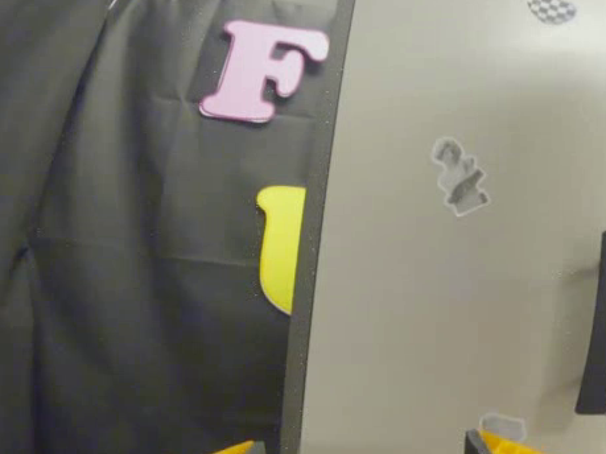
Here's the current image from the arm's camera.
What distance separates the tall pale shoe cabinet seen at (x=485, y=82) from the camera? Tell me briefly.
Approximately 31.2 cm.

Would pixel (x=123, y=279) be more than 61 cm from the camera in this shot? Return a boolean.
true

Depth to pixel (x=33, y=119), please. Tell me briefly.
Close to 76.6 cm.

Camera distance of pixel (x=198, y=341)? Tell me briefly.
The depth is 85.1 cm.

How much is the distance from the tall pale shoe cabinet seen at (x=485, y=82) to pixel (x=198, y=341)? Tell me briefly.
I get 77.7 cm.

